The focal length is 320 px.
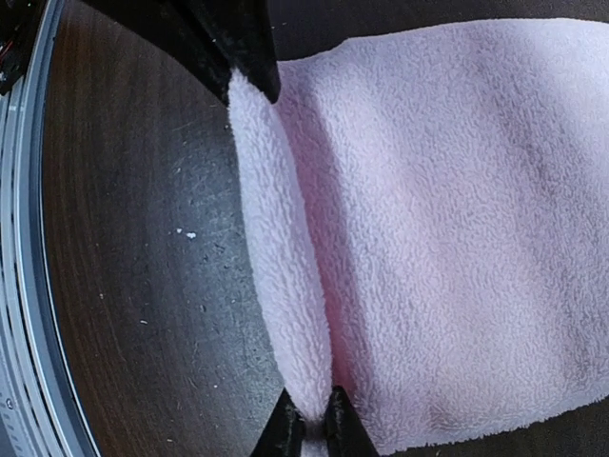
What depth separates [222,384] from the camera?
0.126 m

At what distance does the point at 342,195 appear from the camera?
0.373ft

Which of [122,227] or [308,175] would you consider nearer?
[308,175]

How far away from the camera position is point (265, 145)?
9.8 cm

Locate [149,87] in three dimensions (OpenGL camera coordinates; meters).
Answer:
(-0.088, 0.077, -0.153)

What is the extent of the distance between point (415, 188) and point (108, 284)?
0.155 meters

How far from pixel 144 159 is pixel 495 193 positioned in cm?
15.9

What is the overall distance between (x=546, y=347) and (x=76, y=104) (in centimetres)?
28.9

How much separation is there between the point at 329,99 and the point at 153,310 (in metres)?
0.123

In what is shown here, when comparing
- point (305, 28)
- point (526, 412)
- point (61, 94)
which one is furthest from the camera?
point (61, 94)

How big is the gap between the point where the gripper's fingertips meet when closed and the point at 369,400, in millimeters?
24

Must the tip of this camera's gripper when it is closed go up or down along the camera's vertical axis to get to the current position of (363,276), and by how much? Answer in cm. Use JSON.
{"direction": "up", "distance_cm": 3.7}

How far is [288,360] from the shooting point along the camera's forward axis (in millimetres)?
86

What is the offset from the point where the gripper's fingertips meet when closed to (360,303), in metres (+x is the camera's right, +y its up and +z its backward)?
(0.016, 0.028, -0.016)

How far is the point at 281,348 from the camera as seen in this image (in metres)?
0.087

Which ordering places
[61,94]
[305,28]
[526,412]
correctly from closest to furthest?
1. [526,412]
2. [305,28]
3. [61,94]

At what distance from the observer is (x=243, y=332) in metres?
0.126

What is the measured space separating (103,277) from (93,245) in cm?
2.0

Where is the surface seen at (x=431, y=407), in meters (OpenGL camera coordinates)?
(0.044, -0.066, -0.099)

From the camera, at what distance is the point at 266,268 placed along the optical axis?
3.67 inches

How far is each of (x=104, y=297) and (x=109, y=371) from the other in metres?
0.042

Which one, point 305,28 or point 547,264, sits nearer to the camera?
point 547,264

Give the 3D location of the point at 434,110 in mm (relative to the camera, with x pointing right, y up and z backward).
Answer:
(47, 44, -110)

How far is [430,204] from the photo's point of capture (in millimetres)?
107

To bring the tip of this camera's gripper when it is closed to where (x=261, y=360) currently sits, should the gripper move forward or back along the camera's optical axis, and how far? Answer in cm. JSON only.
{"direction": "forward", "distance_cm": 3.1}

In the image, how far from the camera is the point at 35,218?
0.177 m

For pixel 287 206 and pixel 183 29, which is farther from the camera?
pixel 287 206
